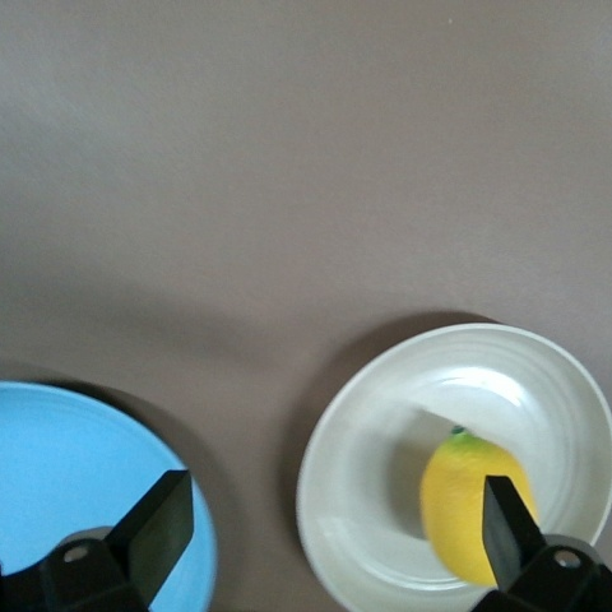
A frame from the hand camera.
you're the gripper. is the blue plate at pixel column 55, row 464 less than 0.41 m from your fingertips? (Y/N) Y
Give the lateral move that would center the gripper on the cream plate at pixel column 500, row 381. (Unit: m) Right: 0.090 m
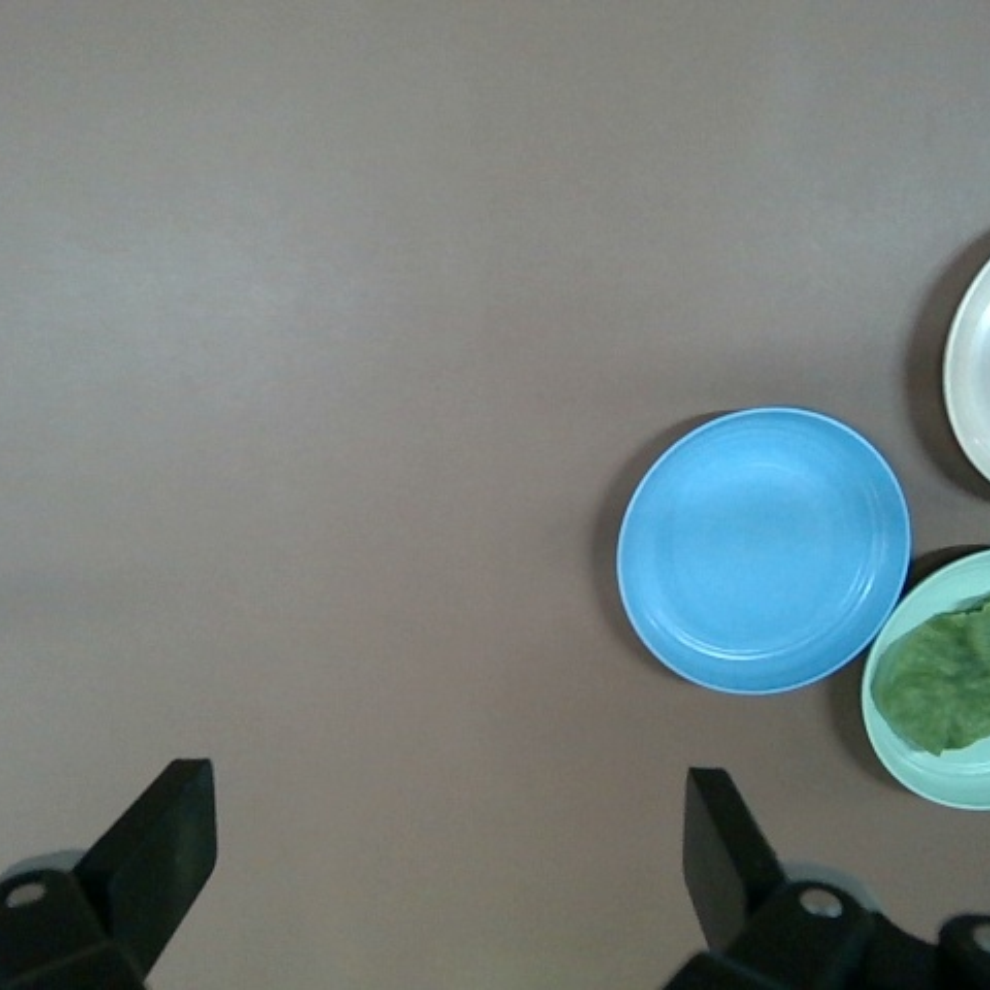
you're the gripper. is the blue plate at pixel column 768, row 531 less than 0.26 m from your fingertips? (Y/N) N
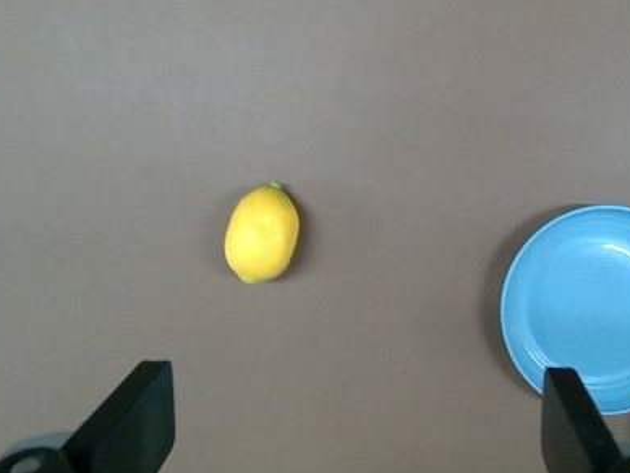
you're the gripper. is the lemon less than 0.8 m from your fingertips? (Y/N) Y
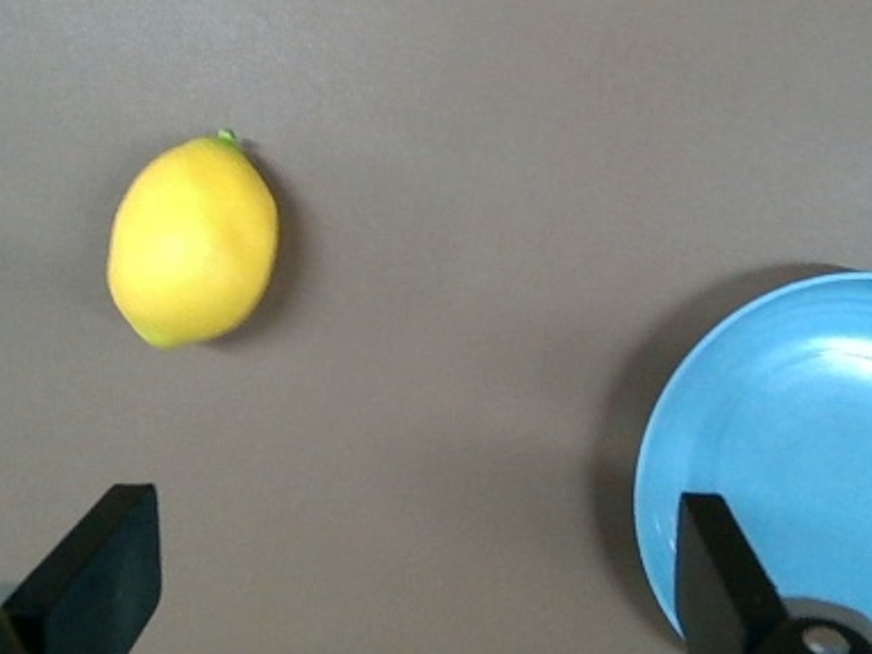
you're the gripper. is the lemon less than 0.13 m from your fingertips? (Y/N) N
